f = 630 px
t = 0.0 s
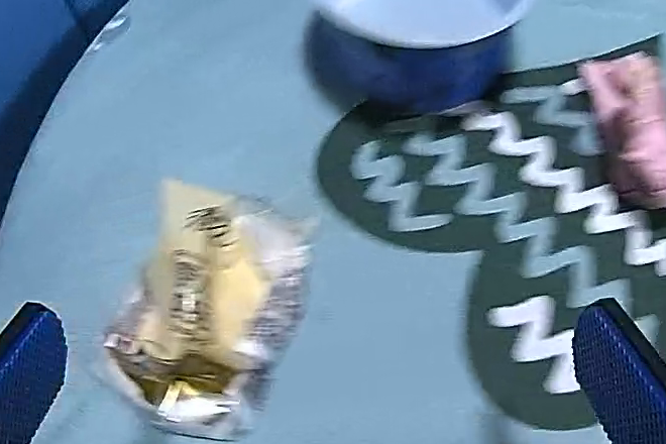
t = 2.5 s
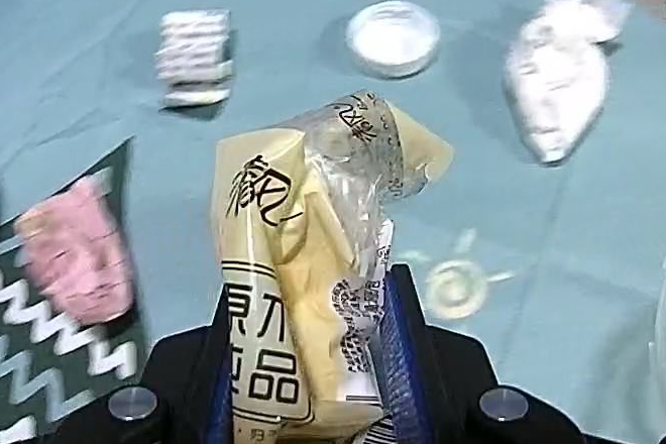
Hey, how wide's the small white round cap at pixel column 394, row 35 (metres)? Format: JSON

{"estimate_m": 0.045}

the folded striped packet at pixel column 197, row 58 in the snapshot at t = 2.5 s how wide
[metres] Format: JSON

{"estimate_m": 0.038}

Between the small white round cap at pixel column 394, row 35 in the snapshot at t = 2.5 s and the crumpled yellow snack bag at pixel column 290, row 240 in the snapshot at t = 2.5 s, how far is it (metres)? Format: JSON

{"estimate_m": 0.208}

